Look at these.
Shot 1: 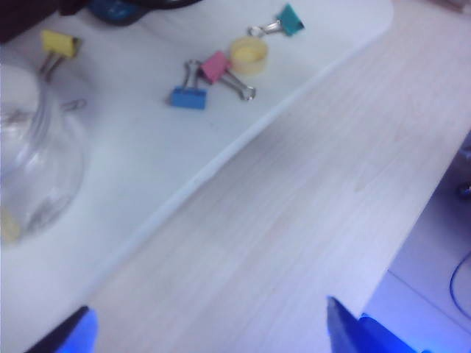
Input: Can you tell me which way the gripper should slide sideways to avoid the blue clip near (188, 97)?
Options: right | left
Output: right
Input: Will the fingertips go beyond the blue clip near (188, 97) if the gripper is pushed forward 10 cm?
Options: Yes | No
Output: No
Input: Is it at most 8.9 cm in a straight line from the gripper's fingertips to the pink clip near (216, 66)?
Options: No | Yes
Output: No
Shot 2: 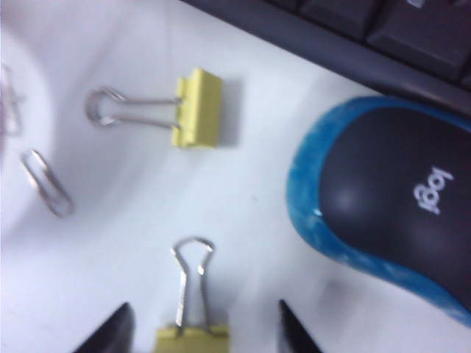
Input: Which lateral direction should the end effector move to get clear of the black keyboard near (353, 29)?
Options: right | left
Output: left
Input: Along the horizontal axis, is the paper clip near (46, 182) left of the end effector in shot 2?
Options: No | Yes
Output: Yes
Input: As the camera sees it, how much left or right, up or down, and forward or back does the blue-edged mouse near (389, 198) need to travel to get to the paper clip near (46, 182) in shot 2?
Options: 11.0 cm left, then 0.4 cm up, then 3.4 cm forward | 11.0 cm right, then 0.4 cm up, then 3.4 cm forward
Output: 11.0 cm left, then 0.4 cm up, then 3.4 cm forward
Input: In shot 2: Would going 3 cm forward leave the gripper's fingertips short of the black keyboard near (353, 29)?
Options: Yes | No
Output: Yes
